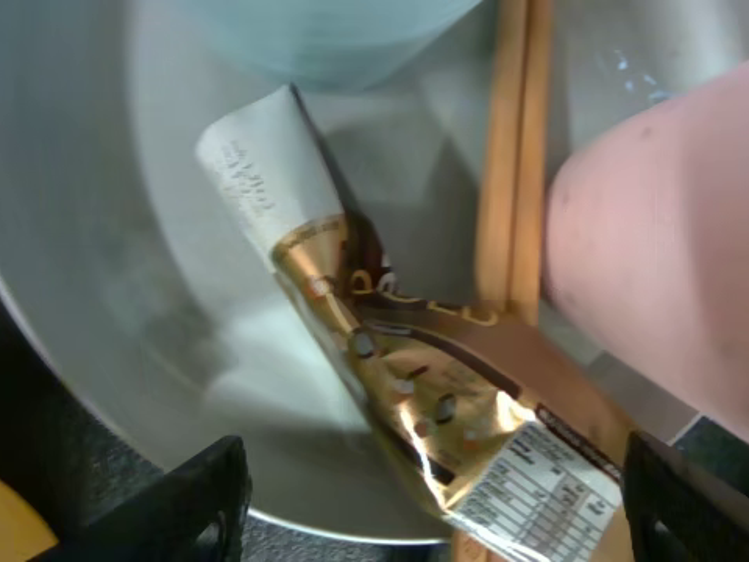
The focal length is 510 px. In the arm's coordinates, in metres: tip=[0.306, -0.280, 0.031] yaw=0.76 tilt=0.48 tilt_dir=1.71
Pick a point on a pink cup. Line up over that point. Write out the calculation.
Pink cup: at (741, 244)
Going straight down, the gripper lands at: (434, 461)
Offset right in the picture ≈ 0.027 m
Offset up in the picture ≈ 0.040 m
Picture right, in the arm's axes = (cos(yaw), sin(yaw)) = (cos(0.76), sin(0.76)) = (0.725, 0.689)
Picture up, in the arm's axes = (-sin(yaw), cos(yaw)) = (-0.689, 0.725)
Move = offset right × picture right + offset up × picture up = 0.027 × (0.725, 0.689) + 0.040 × (-0.689, 0.725) = (-0.008, 0.048) m
Target = tip + move = (0.306, -0.280) + (-0.008, 0.048) = (0.298, -0.232) m
Length of the move = √((-0.008)² + 0.048²) = 0.049 m
Lined up before moving (within 0.02 m)? 0.049 ≥ 0.02, so no
